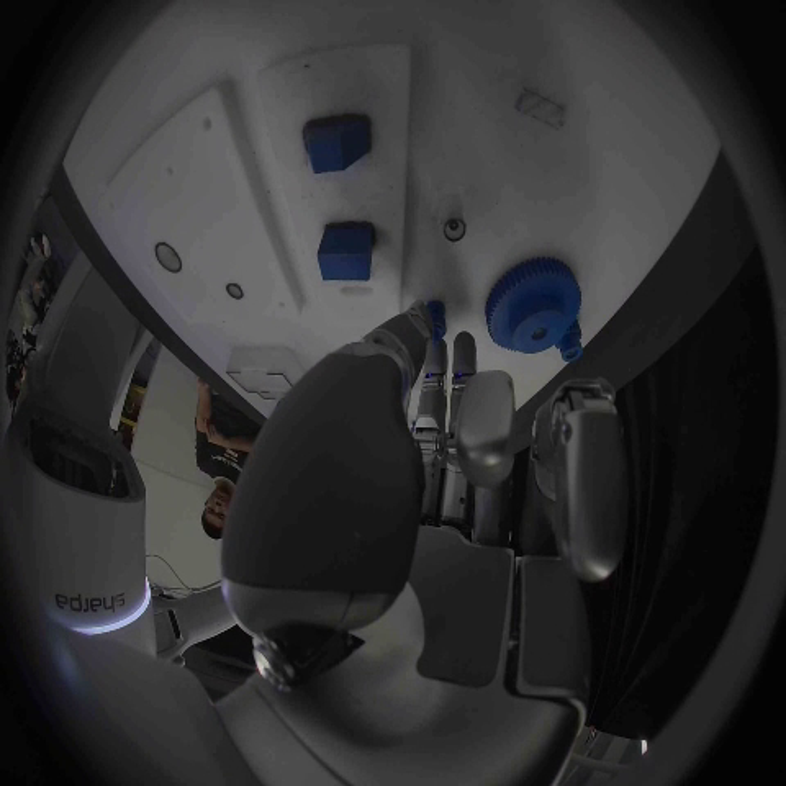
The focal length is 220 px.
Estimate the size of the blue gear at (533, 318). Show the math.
Actual size ≈ 4.6 cm
Opposite edges: (533, 259), (533, 352)
Size in pixels = 352 - 259 = 93 px
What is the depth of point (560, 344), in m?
0.12
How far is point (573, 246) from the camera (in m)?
0.08
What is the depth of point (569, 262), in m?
0.09
